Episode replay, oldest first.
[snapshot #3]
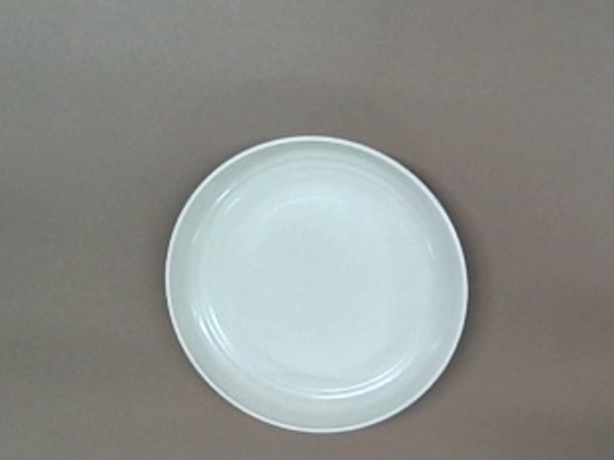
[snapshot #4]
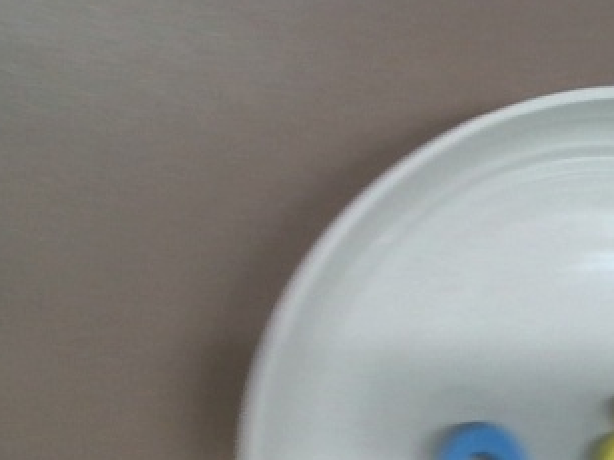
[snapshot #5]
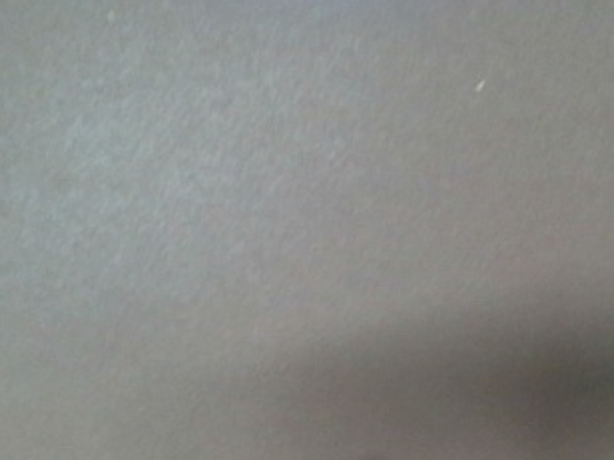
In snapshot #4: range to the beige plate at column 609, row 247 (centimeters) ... 20.7
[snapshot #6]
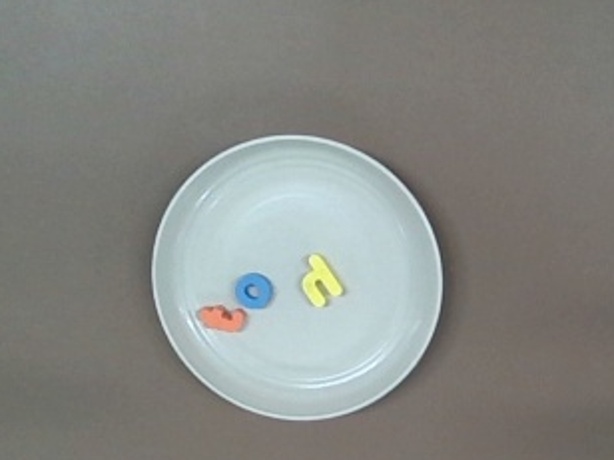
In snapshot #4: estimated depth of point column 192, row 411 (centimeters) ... 21.9
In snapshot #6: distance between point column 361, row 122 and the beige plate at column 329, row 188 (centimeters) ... 4.9
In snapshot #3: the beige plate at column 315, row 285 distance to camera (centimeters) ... 52.9
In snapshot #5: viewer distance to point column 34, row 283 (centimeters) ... 16.3
